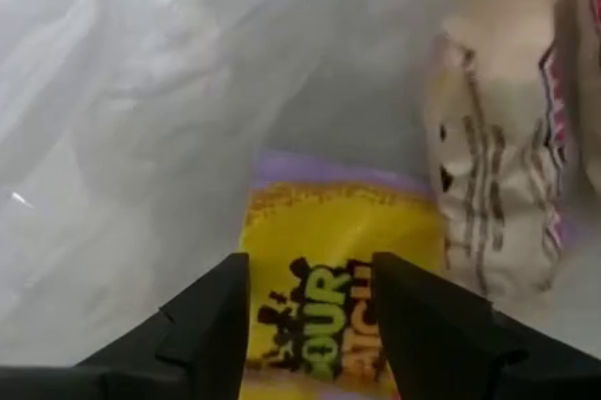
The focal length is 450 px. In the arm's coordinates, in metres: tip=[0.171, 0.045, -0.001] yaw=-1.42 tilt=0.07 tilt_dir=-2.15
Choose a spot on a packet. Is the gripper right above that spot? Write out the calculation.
Packet: pixel (335, 213)
Where the gripper would land: (311, 280)
Error right in the image ≈ 0.004 m
Error up in the image ≈ 0.020 m
Image right, in the arm's axes = (cos(yaw), sin(yaw)) = (cos(-1.42), sin(-1.42)) = (0.150, -0.989)
Image up, in the arm's axes = (-sin(yaw), cos(yaw)) = (0.989, 0.150)
Move = error right × image right + error up × image up = 0.004 × (0.150, -0.989) + 0.020 × (0.989, 0.150) = (0.020, -0.001) m
Goal = tip + move = (0.171, 0.045) + (0.020, -0.001) = (0.191, 0.044) m
Length of the move = √(0.020² + (-0.001)²) = 0.02002 m
Lined up (within 0.02 m)? 0.02002 ≥ 0.02, so no
